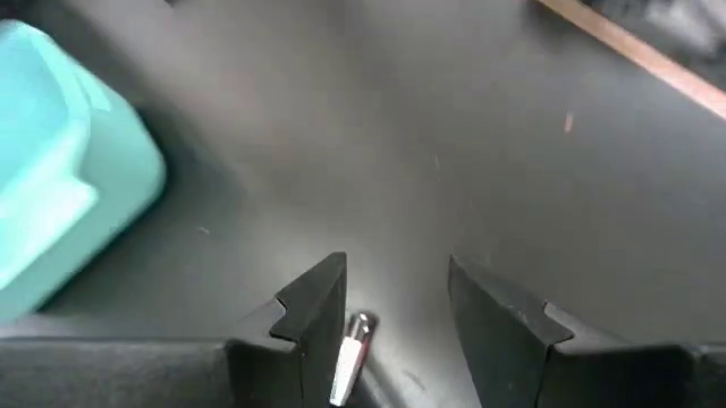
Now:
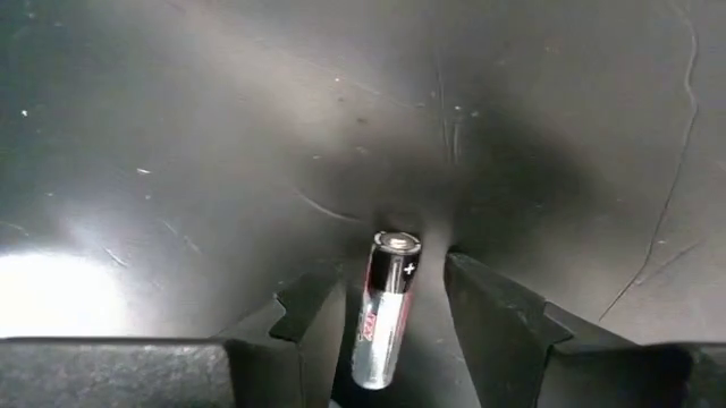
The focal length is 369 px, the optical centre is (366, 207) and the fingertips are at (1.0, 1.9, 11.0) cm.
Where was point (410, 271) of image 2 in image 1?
[367, 331]
